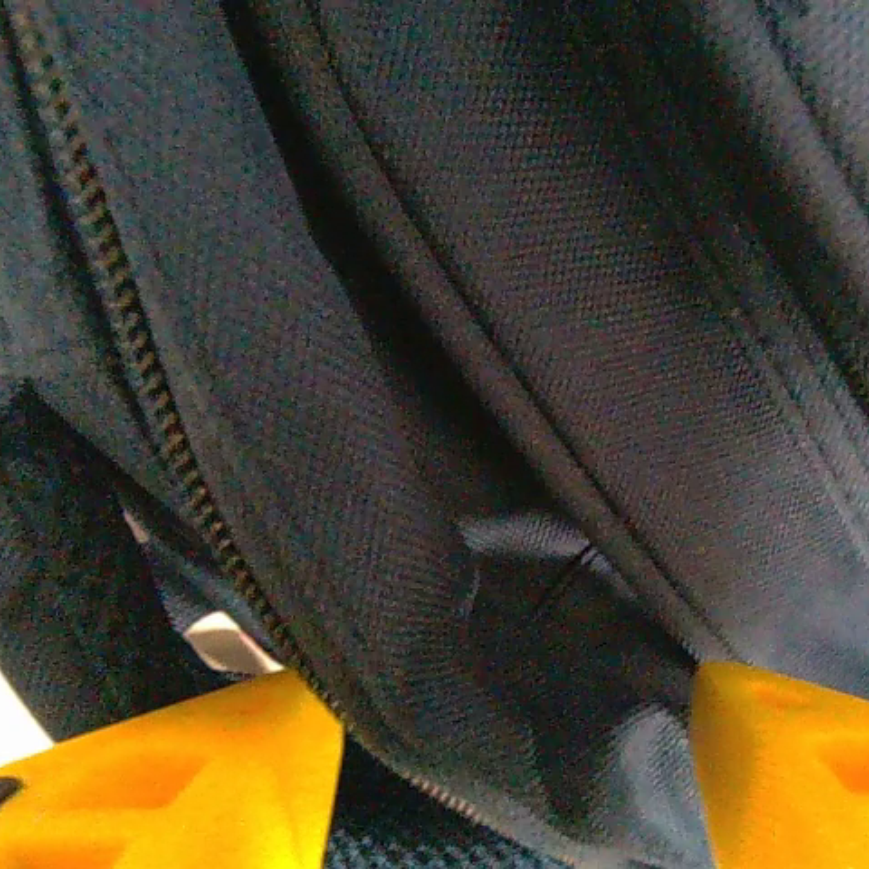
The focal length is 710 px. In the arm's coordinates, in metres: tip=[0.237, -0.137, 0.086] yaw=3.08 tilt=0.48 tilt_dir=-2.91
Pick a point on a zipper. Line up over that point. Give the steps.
Zipper: at (122, 344)
Where the gripper would land: (515, 694)
Error right in the picture ~ -0.037 m
Error up in the picture ~ 0.052 m
Picture right, in the arm's axes = (cos(yaw), sin(yaw)) = (cos(3.08), sin(3.08)) = (-0.998, 0.062)
Picture up, in the arm's axes = (-sin(yaw), cos(yaw)) = (-0.062, -0.998)
Move = error right * picture right + error up * picture up = -0.037 * (-0.998, 0.062) + 0.052 * (-0.062, -0.998) = (0.034, -0.054) m
Goal = tip + move = (0.237, -0.137) + (0.034, -0.054) = (0.271, -0.191) m
Length of the move = sqrt(0.034**2 + (-0.054)**2) = 0.064 m
Lined up before the move (within 0.02 m)? 0.064 >= 0.02, so no
